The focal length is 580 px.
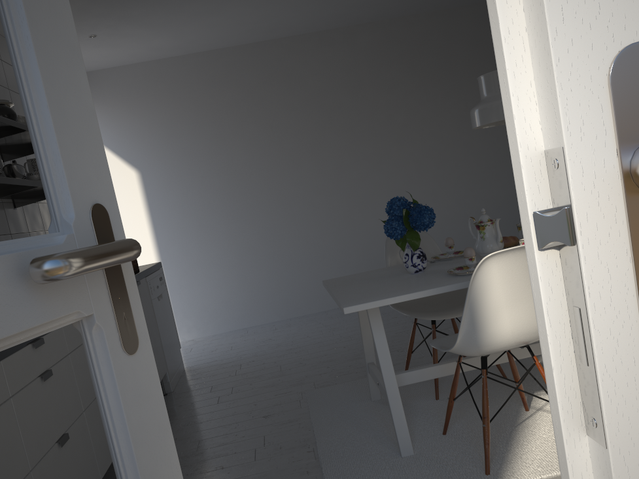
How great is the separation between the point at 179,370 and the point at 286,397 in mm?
1244

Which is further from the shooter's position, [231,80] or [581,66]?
[231,80]

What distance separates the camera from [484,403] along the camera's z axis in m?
2.07

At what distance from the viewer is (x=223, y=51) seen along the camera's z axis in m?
5.36

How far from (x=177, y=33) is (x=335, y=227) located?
7.10 ft

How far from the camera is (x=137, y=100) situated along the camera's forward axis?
531 centimetres

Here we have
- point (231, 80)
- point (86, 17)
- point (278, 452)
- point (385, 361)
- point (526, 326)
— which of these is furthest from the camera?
point (231, 80)

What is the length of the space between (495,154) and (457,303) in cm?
305

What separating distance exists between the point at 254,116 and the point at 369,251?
65.6 inches

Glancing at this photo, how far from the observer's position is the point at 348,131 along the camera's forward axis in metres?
5.50

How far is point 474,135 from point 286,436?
3849 mm

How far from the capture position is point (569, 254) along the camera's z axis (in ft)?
1.14

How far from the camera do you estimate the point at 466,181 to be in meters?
5.63

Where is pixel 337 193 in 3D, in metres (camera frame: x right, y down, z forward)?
(0.17, -0.43, 5.52)

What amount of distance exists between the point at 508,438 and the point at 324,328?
2.67m

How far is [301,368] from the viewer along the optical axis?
149 inches

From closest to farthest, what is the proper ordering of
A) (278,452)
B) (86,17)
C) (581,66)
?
1. (581,66)
2. (278,452)
3. (86,17)

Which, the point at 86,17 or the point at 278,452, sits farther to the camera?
the point at 86,17

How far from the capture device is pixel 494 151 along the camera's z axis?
222 inches

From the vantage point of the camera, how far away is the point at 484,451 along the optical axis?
204 cm

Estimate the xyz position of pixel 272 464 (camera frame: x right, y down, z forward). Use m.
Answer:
(-0.20, 0.97, 2.46)

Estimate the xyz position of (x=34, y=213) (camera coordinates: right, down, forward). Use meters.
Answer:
(-1.90, -0.17, 3.91)

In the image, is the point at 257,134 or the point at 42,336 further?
the point at 257,134
